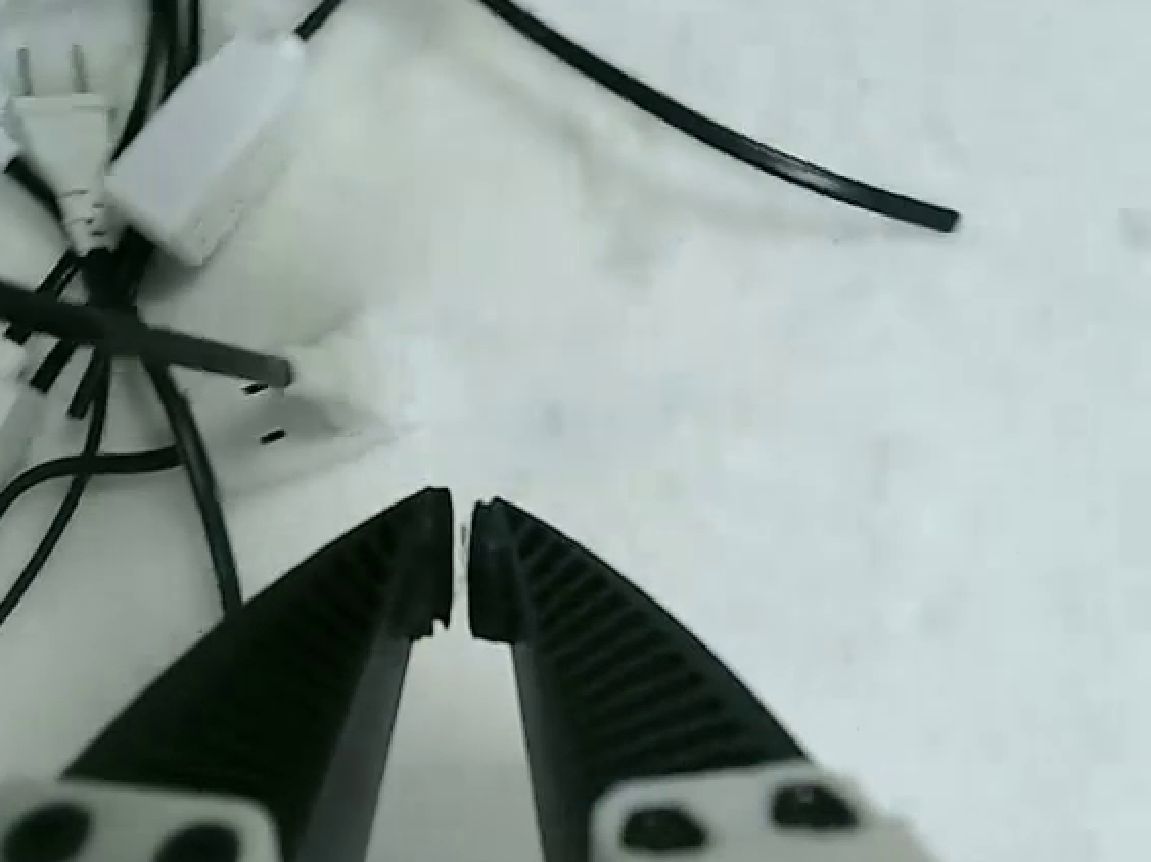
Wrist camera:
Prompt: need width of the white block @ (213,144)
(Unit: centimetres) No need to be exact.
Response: 3 centimetres

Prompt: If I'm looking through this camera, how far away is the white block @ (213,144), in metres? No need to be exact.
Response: It's 0.20 metres away.

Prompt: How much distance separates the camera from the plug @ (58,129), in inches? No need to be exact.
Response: Estimated at 9 inches.

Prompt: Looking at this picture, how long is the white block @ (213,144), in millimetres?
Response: I make the white block @ (213,144) about 59 millimetres.

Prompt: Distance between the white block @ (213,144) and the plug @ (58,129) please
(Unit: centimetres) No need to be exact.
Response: 5 centimetres

